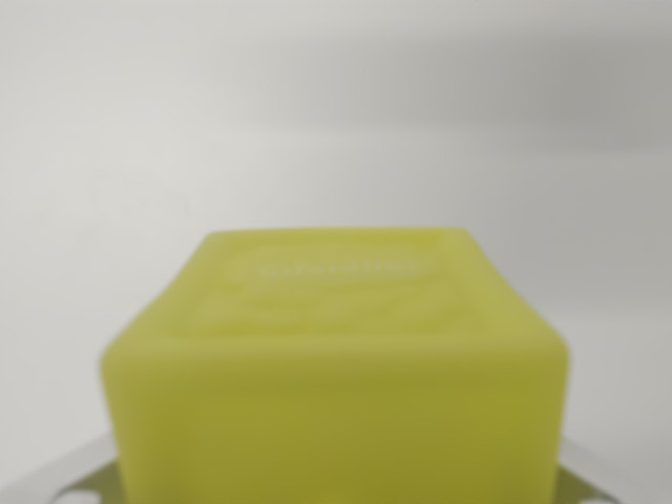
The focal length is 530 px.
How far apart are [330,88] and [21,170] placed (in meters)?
0.211

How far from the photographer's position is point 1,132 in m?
0.348

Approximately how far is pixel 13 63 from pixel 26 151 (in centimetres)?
5.5

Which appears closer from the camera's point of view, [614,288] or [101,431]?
[614,288]

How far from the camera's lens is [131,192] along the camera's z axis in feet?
1.172

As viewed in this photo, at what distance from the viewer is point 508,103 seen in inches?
13.39

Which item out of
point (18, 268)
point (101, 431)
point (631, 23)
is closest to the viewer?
point (631, 23)

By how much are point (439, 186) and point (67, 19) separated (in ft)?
0.835

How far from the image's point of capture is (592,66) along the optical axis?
33.4cm

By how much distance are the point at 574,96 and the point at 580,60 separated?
0.021 metres

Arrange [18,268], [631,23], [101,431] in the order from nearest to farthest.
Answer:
[631,23]
[18,268]
[101,431]

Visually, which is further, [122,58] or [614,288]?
[614,288]

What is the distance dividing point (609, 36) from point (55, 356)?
1.427 feet

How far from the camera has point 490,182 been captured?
35.6cm

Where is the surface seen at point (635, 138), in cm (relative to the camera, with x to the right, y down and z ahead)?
(18.9, -7.5, 34.8)

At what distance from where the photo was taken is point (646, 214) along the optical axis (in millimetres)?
364

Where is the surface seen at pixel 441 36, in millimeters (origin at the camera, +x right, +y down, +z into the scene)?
(60, -133, 328)

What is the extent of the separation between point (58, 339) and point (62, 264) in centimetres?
6.0

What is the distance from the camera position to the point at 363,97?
33.8 centimetres

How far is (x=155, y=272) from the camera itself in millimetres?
375

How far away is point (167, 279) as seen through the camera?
377mm

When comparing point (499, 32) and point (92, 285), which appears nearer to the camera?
point (499, 32)

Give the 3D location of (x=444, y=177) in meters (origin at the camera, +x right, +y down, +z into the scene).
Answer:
(0.067, -0.050, 0.355)
